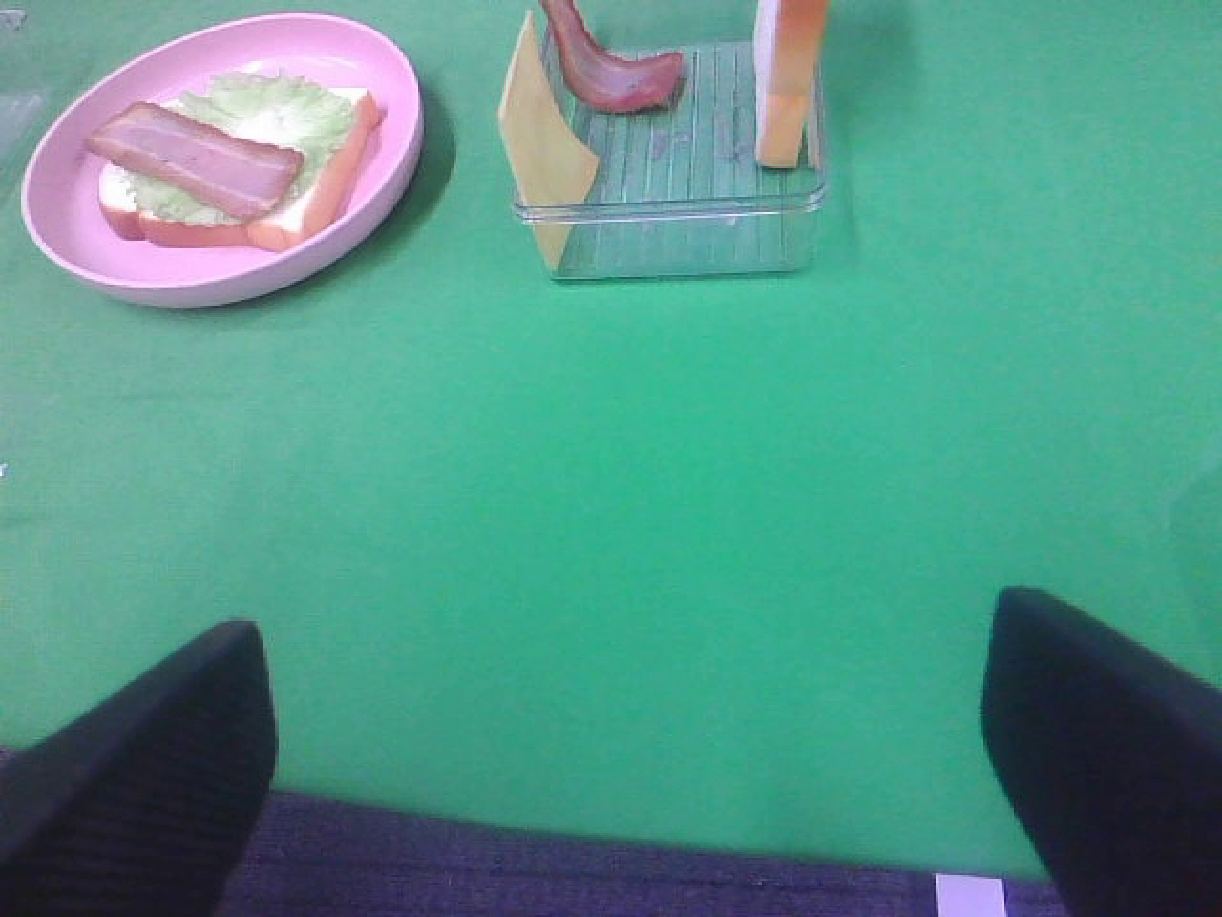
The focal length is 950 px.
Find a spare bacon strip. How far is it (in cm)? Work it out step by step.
Location: (617, 73)
Opposite edges: (553, 39), (673, 99)
Size in the image = √((673 − 553)² + (99 − 39)²) = 134 px
Actual size ≈ 6.9 cm
Distance = focal length × actual size / size in the image = 950 × 6.9 / 134 = 48.9 cm
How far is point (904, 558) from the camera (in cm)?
35.0
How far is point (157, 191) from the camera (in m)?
0.48
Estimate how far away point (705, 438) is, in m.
0.39
